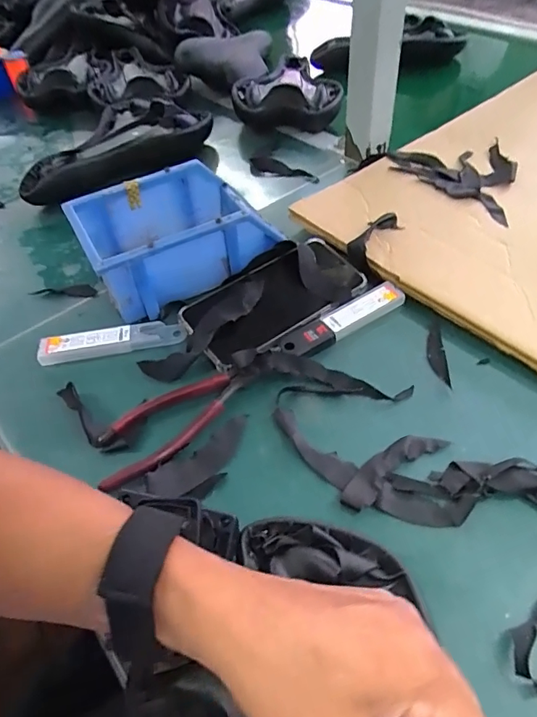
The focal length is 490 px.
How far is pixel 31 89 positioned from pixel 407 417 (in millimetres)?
811

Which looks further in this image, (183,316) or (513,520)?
(183,316)

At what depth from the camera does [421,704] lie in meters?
0.18

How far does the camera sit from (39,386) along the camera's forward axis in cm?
42.0

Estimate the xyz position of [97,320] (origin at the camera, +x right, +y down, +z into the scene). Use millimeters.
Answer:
(-160, -35, 456)

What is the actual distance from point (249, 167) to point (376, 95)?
171 millimetres

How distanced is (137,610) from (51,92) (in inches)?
32.65

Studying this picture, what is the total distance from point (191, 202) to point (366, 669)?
0.45 metres

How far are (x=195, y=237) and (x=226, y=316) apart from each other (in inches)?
2.89

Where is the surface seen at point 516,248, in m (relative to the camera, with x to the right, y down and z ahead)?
(0.241, -0.106, 0.473)

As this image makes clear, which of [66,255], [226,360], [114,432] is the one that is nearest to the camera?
[114,432]

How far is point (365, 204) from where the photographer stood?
1.710ft

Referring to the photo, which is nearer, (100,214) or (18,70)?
(100,214)

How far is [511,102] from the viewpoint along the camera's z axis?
66.8 cm

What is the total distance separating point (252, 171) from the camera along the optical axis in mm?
622

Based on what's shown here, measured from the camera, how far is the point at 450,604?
11.29 inches

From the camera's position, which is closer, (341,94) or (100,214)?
(100,214)

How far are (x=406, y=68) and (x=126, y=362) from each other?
70.9 centimetres

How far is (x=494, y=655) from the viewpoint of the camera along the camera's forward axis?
0.27 meters

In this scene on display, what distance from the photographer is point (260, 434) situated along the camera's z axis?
1.210ft

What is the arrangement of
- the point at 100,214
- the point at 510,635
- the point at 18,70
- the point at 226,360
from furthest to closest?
1. the point at 18,70
2. the point at 100,214
3. the point at 226,360
4. the point at 510,635

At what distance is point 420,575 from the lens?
11.73 inches

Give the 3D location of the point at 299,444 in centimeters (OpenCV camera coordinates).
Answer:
(2.3, 6.3, 36.0)
